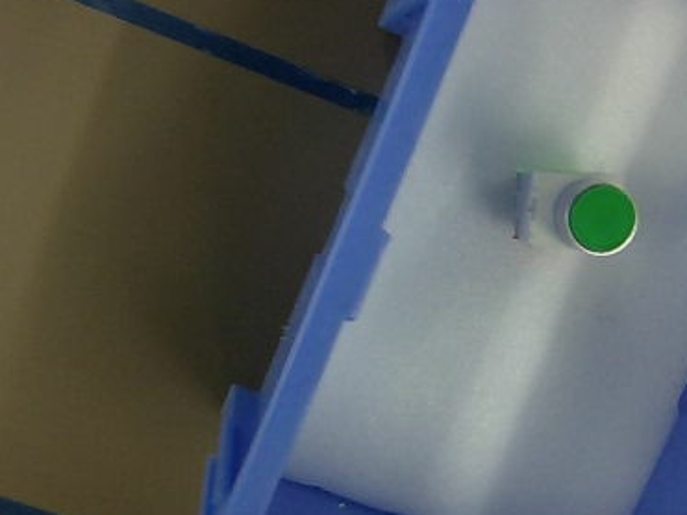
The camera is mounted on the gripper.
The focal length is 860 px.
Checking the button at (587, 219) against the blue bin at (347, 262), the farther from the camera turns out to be the button.
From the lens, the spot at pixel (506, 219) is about 40.2cm away.
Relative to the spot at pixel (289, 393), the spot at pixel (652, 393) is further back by 13.7cm.
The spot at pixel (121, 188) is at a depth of 39.1cm.
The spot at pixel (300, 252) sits 40.3cm from the camera.
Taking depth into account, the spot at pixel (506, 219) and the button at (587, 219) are 5.8cm apart.
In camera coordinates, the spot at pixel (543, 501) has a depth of 42.8cm.
